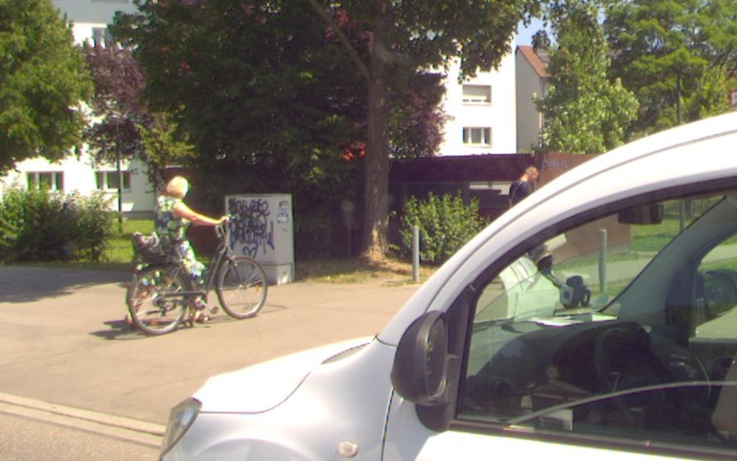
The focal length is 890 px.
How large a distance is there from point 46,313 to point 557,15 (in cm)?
1160

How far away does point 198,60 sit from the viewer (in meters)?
16.5

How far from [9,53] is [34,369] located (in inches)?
1012

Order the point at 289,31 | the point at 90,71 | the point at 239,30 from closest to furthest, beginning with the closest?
1. the point at 289,31
2. the point at 239,30
3. the point at 90,71

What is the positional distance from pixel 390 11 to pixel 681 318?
13.5 metres

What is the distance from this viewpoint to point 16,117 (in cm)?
3006

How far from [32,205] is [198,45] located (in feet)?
21.2

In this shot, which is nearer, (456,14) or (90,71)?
(456,14)

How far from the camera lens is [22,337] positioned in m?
10.2

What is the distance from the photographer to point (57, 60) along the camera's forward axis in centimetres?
3236

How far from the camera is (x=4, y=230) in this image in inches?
819

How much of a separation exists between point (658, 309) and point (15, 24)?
30.6 m

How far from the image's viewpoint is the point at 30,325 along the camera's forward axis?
10856 mm

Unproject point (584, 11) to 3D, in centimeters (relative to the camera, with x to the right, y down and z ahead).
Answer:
(427, -414, 1703)

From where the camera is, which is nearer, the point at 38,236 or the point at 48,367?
the point at 48,367

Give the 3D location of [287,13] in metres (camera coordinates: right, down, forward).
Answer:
(-1.60, -4.27, 18.39)

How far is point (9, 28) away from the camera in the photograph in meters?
31.6

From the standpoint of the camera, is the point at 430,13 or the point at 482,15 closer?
the point at 482,15

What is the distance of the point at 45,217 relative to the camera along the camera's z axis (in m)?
21.0

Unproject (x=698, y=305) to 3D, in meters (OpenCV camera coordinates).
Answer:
(1.23, 0.27, 3.19)

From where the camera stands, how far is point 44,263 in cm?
1975

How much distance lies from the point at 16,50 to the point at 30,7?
155 centimetres

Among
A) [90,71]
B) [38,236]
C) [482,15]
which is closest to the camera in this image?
[482,15]
